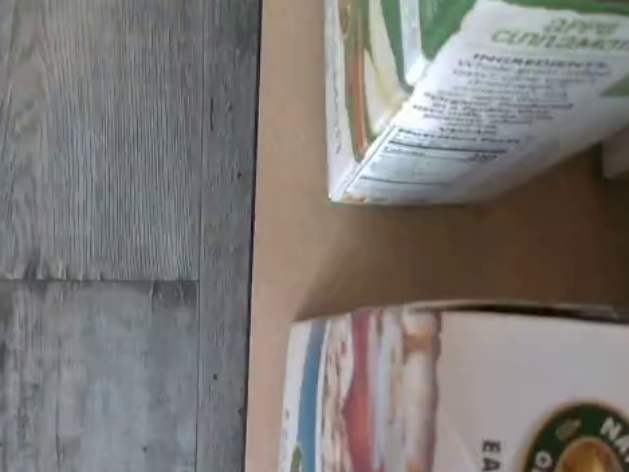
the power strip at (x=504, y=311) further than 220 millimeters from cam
Power strip not found
